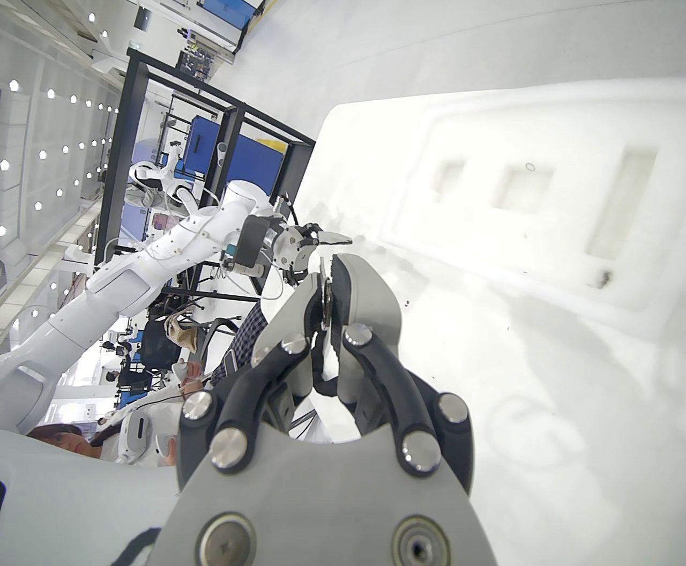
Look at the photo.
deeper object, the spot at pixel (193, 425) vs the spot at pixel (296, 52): The spot at pixel (296, 52)
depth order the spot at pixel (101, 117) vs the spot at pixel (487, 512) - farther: The spot at pixel (101, 117)
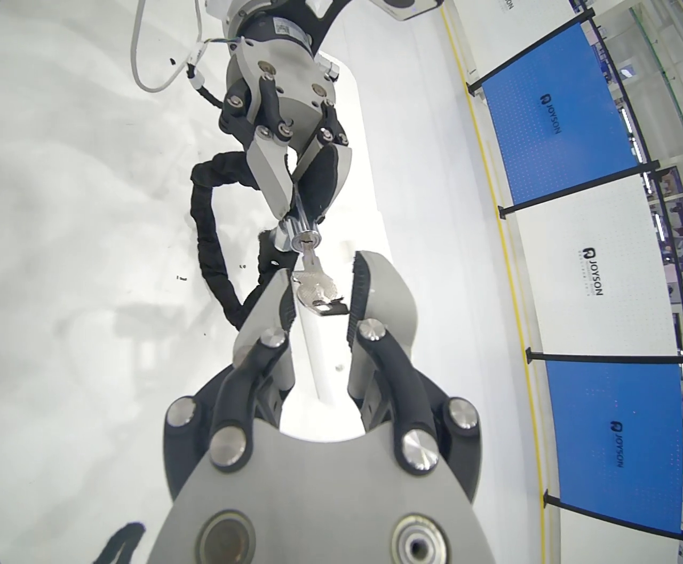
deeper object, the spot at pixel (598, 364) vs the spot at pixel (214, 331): The spot at pixel (598, 364)
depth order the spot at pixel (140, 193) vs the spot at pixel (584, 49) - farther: The spot at pixel (584, 49)
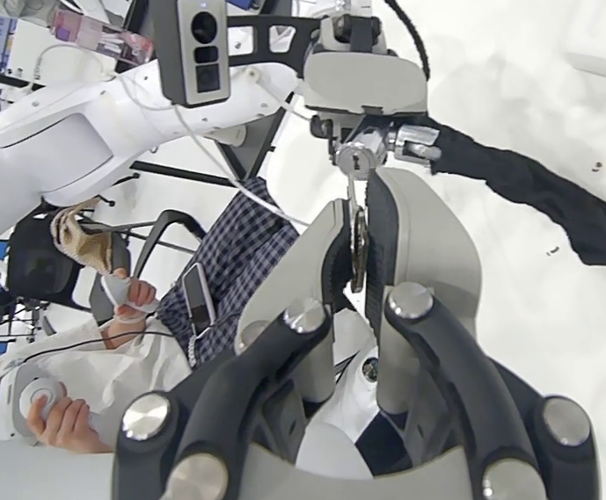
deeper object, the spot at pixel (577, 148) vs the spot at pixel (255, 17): The spot at pixel (577, 148)
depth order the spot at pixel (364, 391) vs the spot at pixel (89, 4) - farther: The spot at pixel (89, 4)
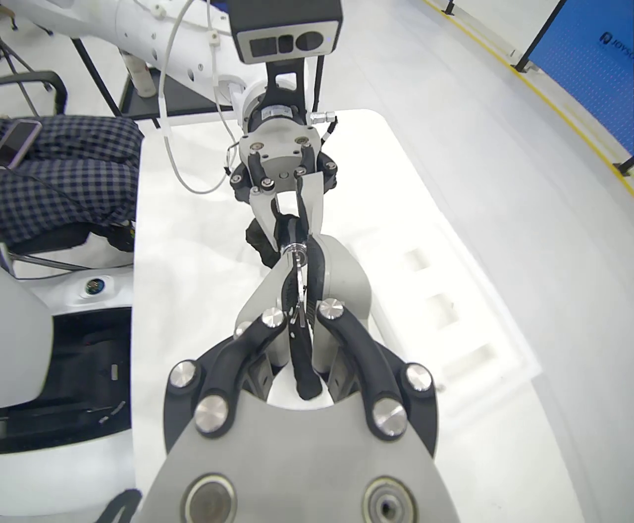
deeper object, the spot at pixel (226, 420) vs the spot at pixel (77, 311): The spot at pixel (77, 311)
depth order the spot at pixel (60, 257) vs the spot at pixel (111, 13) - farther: The spot at pixel (60, 257)
